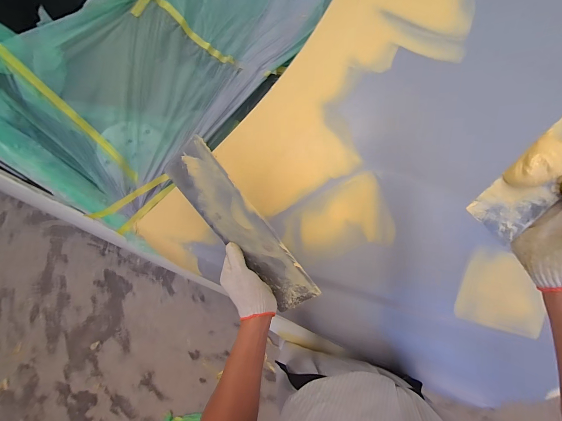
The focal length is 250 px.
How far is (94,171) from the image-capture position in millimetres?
558

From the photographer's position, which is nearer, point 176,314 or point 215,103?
point 215,103

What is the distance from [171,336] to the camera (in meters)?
1.379

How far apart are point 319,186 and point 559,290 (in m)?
0.397

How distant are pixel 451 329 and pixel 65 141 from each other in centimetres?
94.4

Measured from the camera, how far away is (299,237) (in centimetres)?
58.0

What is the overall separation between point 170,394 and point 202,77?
1505 mm

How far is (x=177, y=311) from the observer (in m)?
1.398

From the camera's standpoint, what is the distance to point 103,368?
1320mm

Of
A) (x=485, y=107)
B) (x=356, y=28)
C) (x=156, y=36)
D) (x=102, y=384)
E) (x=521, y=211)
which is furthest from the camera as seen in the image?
(x=102, y=384)

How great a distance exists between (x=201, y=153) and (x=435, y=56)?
614 millimetres

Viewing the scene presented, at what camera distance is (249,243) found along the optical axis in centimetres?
44.8

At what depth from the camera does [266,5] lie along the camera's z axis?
632 mm

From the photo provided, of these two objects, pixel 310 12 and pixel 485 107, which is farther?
pixel 485 107

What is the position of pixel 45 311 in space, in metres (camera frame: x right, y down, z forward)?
(-1.212, 0.522, 1.313)

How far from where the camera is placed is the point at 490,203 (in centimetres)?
27.9

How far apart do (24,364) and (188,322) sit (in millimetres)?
800

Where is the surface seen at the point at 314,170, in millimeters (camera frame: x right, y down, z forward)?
(77, -90, 578)

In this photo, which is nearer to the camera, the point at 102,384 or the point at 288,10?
the point at 288,10

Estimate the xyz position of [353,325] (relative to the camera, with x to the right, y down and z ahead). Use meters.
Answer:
(0.171, 0.272, 0.602)

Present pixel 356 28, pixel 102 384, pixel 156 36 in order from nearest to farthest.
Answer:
pixel 156 36 < pixel 356 28 < pixel 102 384

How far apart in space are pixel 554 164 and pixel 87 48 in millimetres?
751

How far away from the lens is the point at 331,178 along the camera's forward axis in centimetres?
57.7
